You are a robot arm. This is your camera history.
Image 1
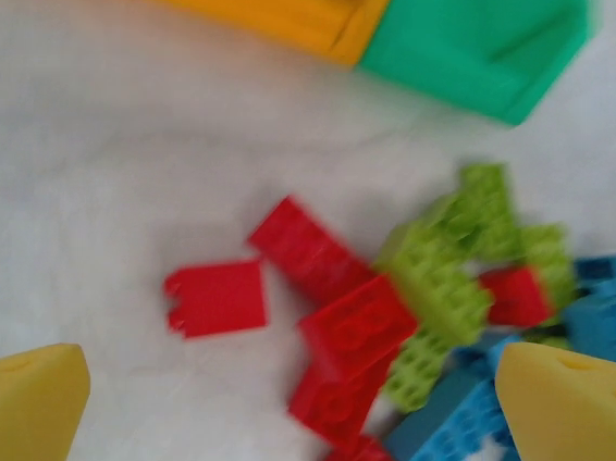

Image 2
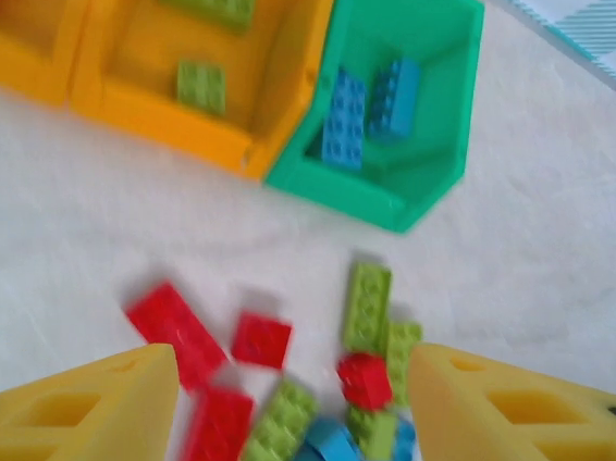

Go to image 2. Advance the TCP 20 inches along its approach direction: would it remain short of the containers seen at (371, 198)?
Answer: Nope
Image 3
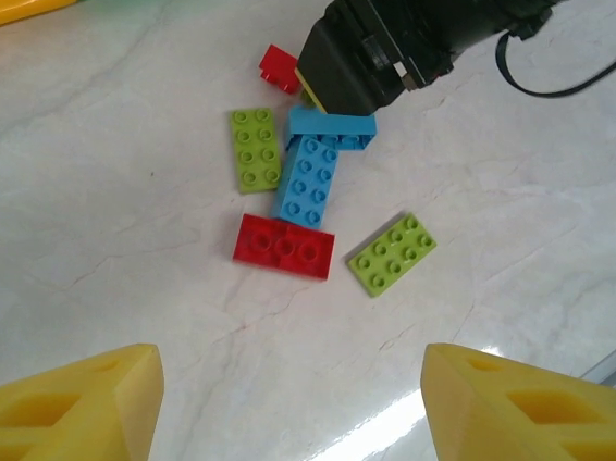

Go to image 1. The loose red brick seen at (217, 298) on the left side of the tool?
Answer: Yep
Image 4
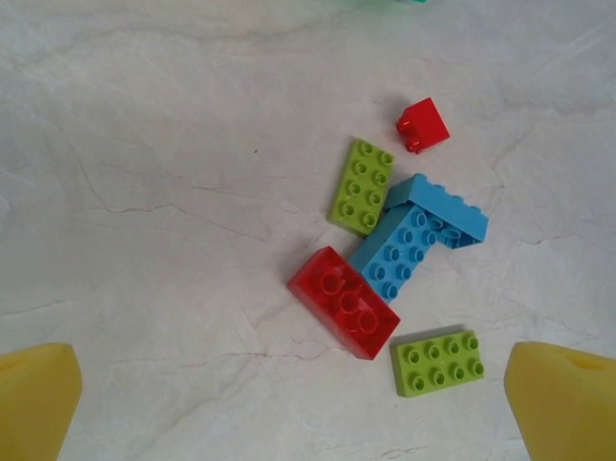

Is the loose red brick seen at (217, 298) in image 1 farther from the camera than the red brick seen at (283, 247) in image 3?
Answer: Nope
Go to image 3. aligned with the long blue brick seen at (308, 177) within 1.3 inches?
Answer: Nope
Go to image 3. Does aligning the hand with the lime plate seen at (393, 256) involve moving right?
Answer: Yep
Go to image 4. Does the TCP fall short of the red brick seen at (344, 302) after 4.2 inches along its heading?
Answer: Yep
